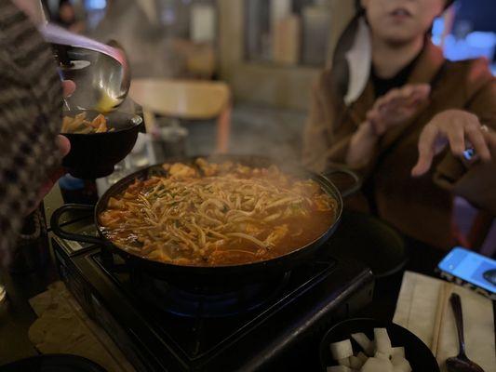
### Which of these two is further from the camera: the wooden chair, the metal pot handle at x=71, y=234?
the wooden chair

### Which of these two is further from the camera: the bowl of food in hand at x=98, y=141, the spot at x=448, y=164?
the spot at x=448, y=164

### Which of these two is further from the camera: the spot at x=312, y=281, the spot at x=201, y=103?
the spot at x=201, y=103

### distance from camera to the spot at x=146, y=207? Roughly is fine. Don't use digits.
eight hundred nine millimetres

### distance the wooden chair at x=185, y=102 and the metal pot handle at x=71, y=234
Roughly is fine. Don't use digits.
one thousand one hundred seventy millimetres

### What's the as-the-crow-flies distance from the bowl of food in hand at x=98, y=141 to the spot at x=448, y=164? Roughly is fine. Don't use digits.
six hundred seventy-four millimetres

